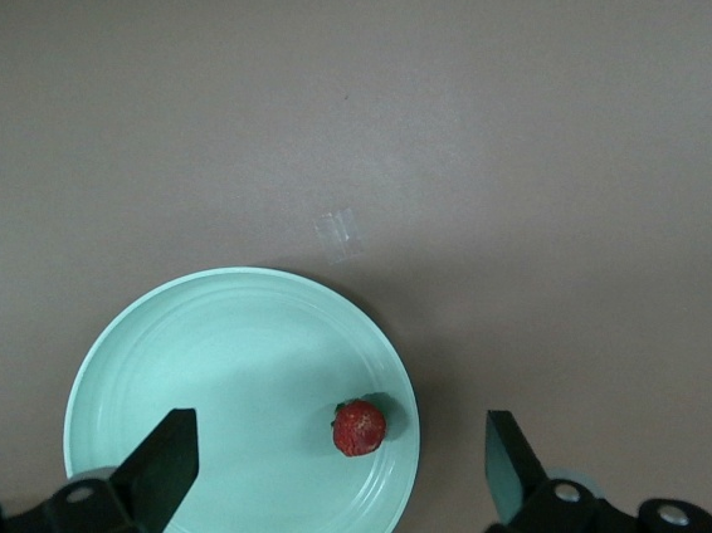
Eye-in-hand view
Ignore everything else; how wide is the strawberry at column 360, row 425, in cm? about 2.9 centimeters
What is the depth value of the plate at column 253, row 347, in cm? about 29.3 centimeters
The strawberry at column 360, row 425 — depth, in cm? about 27.1 centimeters
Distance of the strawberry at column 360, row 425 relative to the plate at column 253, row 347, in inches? about 3.1 inches
